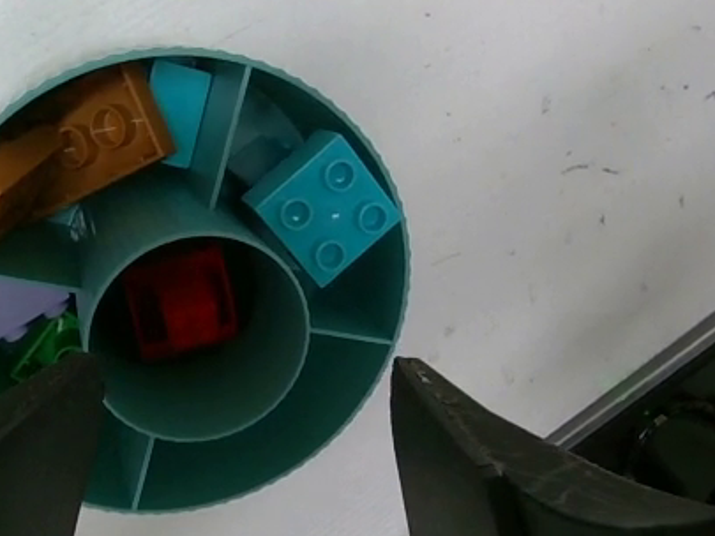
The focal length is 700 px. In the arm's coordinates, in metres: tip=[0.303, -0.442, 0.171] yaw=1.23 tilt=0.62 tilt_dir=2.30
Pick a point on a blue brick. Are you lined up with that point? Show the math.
Blue brick: pixel (322, 200)
Going straight down, the gripper lands at: (176, 272)
Gap right in the picture ≈ 0.037 m
Gap up in the picture ≈ 0.026 m
Picture right, in the arm's axes = (cos(yaw), sin(yaw)) = (cos(1.23), sin(1.23)) = (0.334, 0.942)
Picture up, in the arm's axes = (-sin(yaw), cos(yaw)) = (-0.942, 0.334)
Move = gap right × picture right + gap up × picture up = 0.037 × (0.334, 0.942) + 0.026 × (-0.942, 0.334) = (-0.012, 0.044) m
Target = tip + move = (0.303, -0.442) + (-0.012, 0.044) = (0.291, -0.398) m
Distance to move = √((-0.012)² + 0.044²) = 0.046 m
Lined up (within 0.02 m)? 0.046 ≥ 0.02, so no
